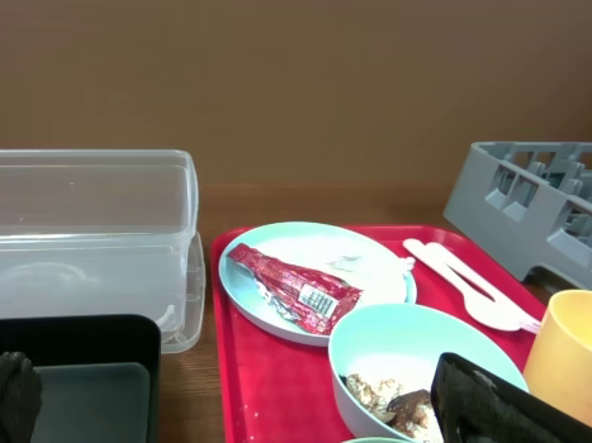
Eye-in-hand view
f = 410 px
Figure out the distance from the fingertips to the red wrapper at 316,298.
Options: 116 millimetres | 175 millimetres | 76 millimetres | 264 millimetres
264 millimetres
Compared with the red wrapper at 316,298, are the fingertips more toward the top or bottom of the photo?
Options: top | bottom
bottom
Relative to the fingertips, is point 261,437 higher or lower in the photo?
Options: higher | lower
lower
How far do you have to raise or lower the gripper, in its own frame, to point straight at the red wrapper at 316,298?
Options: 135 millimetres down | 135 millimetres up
135 millimetres down
